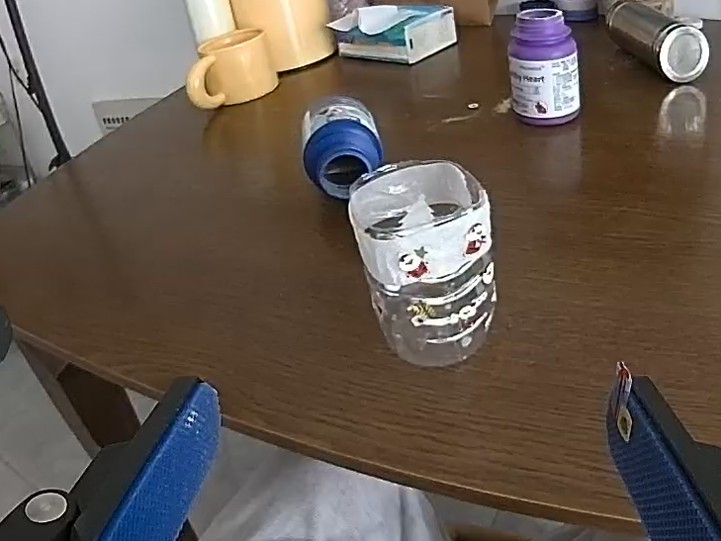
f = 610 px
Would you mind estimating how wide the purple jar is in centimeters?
roughly 6.2 cm
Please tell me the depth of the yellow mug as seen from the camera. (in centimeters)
Roughly 71.8 cm.
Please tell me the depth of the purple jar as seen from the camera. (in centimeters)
Looks like 51.6 cm.
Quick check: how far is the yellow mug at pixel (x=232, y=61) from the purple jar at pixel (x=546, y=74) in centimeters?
I get 40.2 cm.
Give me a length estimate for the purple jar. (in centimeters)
Probably 10.6 cm.
